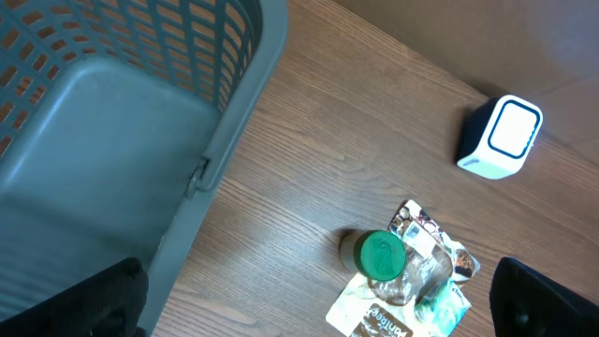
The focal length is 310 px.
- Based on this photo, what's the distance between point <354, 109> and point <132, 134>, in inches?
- around 13.7 in
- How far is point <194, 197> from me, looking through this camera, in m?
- around 0.187 m
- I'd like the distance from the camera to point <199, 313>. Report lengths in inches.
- around 16.6 in
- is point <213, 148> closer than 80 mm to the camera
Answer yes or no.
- no
